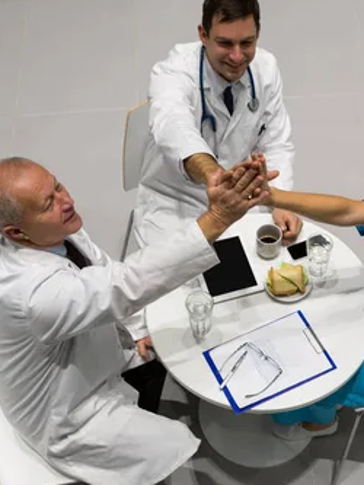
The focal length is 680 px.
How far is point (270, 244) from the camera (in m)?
2.309
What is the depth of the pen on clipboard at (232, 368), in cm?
201.6
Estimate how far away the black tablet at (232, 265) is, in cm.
225.6
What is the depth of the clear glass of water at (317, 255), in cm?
222.9
